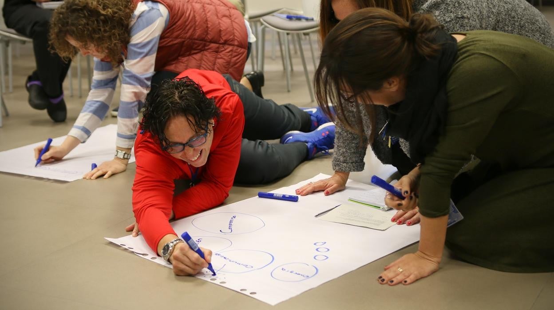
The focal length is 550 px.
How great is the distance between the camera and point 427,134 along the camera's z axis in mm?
1078

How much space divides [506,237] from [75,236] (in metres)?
1.10

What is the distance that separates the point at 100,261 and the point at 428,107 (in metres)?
0.85

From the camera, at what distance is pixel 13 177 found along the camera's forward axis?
2.04 metres

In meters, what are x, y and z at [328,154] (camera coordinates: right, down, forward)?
(0.21, 0.00, 2.24)

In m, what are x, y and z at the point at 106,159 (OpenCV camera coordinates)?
(-0.70, 0.02, 2.25)

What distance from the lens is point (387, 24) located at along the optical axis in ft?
3.39

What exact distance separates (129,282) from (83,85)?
10.7 feet

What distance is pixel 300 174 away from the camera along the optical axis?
2.00 meters

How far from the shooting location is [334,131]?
223 centimetres

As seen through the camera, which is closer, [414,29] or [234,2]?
[414,29]

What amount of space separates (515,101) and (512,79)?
0.18 ft

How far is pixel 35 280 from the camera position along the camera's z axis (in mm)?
1257

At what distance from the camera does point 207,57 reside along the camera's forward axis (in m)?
2.27

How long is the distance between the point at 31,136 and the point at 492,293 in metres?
2.27

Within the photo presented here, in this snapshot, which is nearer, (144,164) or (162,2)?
(144,164)

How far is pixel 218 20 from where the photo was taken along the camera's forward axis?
90.4 inches

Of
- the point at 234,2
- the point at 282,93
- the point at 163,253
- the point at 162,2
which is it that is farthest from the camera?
the point at 282,93

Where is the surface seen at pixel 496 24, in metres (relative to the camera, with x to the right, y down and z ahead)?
(0.59, -0.35, 1.48)

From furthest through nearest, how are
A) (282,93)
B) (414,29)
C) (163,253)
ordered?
(282,93), (163,253), (414,29)

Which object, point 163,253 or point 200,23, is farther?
point 200,23

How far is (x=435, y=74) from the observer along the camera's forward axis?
1056 mm

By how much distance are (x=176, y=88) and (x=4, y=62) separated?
3627 mm
